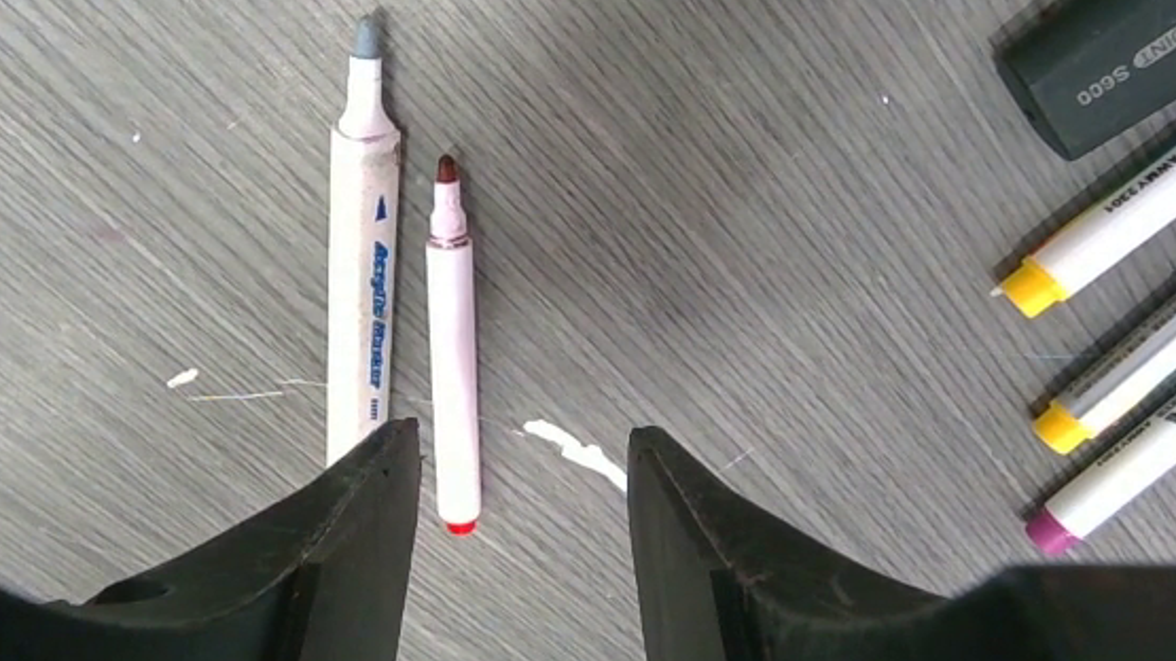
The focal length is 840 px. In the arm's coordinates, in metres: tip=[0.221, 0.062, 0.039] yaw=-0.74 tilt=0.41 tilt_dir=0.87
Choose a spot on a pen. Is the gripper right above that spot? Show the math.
Pen: pixel (452, 333)
Where the gripper would land: (526, 359)
Error right in the picture ≈ -0.015 m
Error up in the picture ≈ 0.009 m
Picture right, in the arm's axes = (cos(yaw), sin(yaw)) = (cos(-0.74), sin(-0.74)) = (0.738, -0.674)
Picture up, in the arm's axes = (-sin(yaw), cos(yaw)) = (0.674, 0.738)
Move = error right × picture right + error up × picture up = -0.015 × (0.738, -0.674) + 0.009 × (0.674, 0.738) = (-0.005, 0.017) m
Goal = tip + move = (0.221, 0.062) + (-0.005, 0.017) = (0.216, 0.079) m
Distance to move = √((-0.005)² + 0.017²) = 0.018 m
Lined up (within 0.02 m)? 0.018 < 0.02, so yes
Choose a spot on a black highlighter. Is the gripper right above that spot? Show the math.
Black highlighter: pixel (1134, 41)
Where the gripper would land: (526, 359)
Error right in the picture ≈ 0.098 m
Error up in the picture ≈ 0.066 m
Picture right, in the arm's axes = (cos(yaw), sin(yaw)) = (cos(-0.74), sin(-0.74)) = (0.738, -0.674)
Picture up, in the arm's axes = (-sin(yaw), cos(yaw)) = (0.674, 0.738)
Move = error right × picture right + error up × picture up = 0.098 × (0.738, -0.674) + 0.066 × (0.674, 0.738) = (0.117, -0.017) m
Goal = tip + move = (0.221, 0.062) + (0.117, -0.017) = (0.338, 0.045) m
Distance to move = √(0.117² + (-0.017)²) = 0.118 m
Lined up (within 0.02 m)? 0.118 ≥ 0.02, so no
